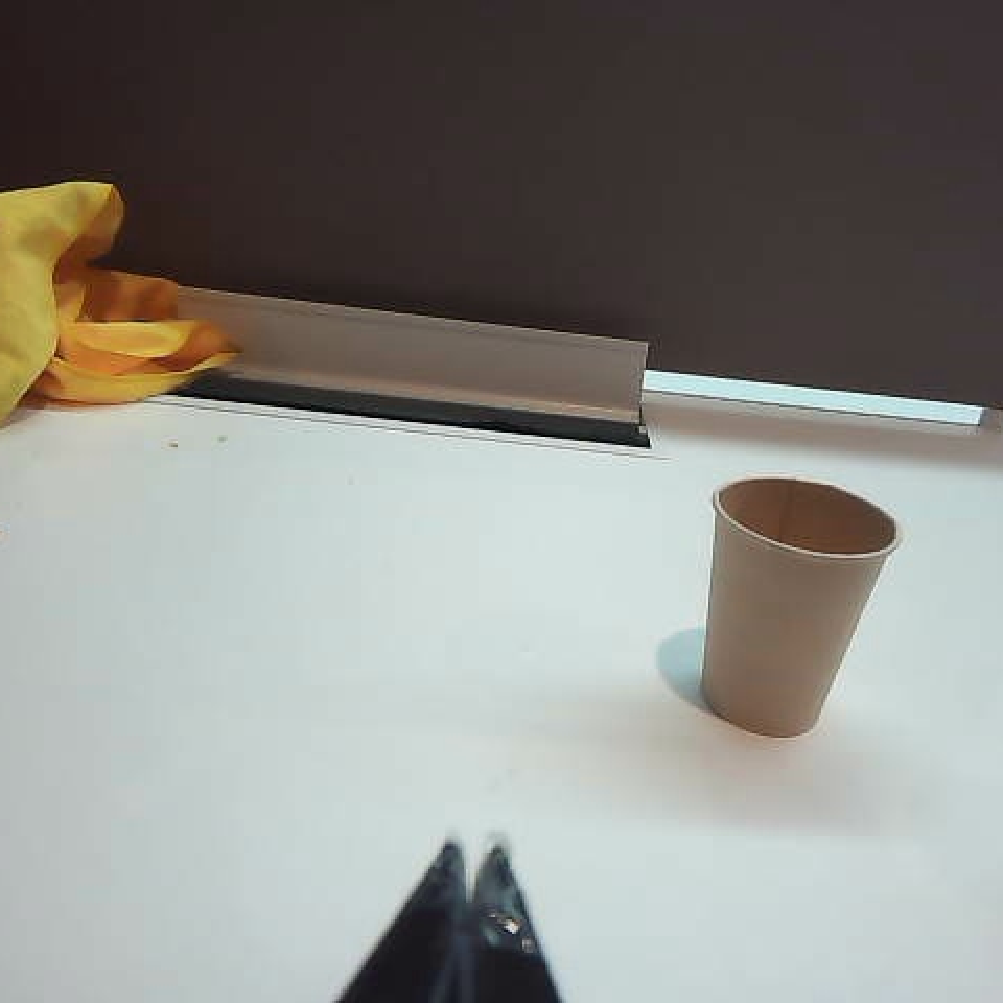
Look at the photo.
the tan cup length ... 109 millimetres
the tan cup grip opening ... 62 millimetres
the tan cup observed depth ... 363 millimetres
